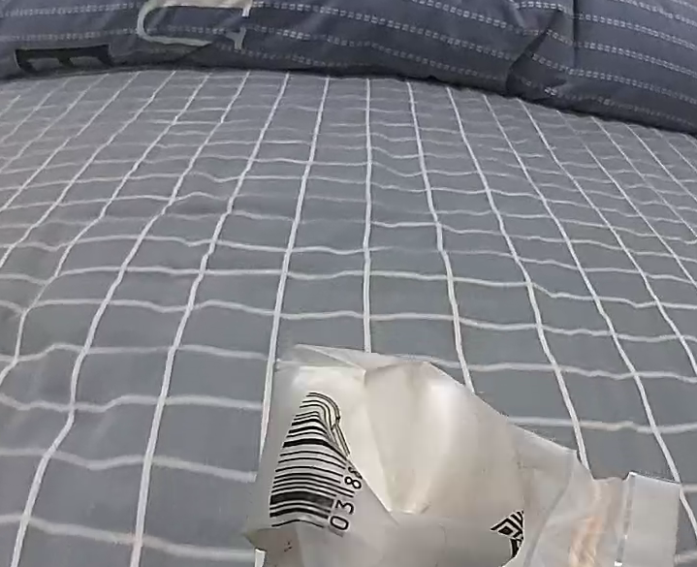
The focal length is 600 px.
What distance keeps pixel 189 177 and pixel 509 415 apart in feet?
1.07

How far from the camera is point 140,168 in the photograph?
1.622ft

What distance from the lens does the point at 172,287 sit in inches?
13.40

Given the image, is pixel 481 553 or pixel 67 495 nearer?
pixel 481 553

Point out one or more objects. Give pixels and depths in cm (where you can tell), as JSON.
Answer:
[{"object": "clear zip pouch", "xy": [623, 562]}, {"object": "plastic bag", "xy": [390, 522], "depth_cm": 8.6}]

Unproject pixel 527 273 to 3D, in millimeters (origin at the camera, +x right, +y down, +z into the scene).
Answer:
(117, -9, 384)

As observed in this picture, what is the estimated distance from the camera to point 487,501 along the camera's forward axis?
10.2 centimetres

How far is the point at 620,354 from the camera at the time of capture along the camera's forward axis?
1.051 ft

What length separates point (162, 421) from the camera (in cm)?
25.4

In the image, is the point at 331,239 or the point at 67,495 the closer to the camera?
the point at 67,495

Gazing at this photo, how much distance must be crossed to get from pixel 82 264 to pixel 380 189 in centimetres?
23.5

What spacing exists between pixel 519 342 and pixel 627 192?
0.32m

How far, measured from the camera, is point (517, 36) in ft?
2.24

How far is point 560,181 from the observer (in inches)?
21.35

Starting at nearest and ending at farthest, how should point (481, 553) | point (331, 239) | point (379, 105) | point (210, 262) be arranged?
1. point (481, 553)
2. point (210, 262)
3. point (331, 239)
4. point (379, 105)

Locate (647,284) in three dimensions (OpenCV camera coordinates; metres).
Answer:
(0.212, -0.007, 0.392)

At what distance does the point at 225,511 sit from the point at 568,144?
574mm

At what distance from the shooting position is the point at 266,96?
26.28 inches
